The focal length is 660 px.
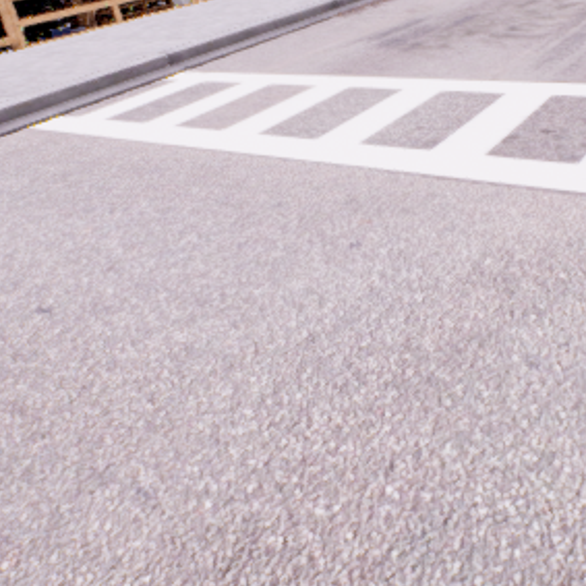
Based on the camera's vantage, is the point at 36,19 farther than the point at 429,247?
Yes

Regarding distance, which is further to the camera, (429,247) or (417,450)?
(429,247)

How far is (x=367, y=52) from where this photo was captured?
403 inches

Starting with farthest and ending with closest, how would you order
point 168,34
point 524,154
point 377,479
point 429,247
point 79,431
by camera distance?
point 168,34 → point 524,154 → point 429,247 → point 79,431 → point 377,479

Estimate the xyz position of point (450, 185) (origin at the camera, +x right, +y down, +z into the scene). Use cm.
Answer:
(132, -90, 535)

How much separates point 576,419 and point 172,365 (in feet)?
7.24

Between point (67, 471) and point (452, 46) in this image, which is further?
point (452, 46)

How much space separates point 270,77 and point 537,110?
15.0 feet

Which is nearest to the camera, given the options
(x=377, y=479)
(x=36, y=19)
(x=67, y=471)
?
(x=377, y=479)

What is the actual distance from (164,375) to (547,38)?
26.7 ft

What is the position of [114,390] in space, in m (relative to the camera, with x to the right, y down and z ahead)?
(-0.94, 0.50, 3.91)

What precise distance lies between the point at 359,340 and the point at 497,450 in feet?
3.62

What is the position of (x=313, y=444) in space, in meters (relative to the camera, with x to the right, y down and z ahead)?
(0.12, 0.68, 3.23)

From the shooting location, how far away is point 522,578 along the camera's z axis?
96.1 inches

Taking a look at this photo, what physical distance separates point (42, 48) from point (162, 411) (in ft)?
42.4

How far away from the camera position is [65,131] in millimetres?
8964

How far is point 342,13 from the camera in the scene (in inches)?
551

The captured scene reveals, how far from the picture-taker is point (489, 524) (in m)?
2.65

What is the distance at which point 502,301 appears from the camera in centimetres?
384

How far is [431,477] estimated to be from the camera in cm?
290

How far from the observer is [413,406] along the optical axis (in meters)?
3.28

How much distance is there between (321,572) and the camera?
2.67 metres

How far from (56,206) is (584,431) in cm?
528
